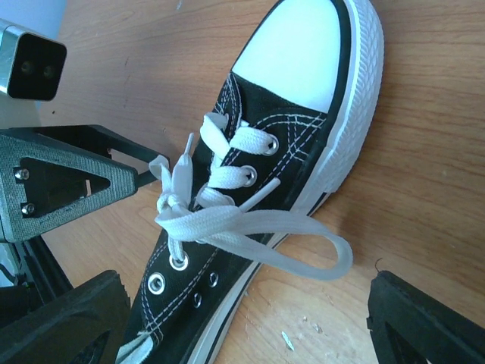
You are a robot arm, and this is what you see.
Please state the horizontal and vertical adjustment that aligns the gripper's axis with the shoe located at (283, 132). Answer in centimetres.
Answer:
1.6 cm to the right; 3.5 cm up
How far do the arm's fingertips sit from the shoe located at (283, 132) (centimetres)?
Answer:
6.6 cm
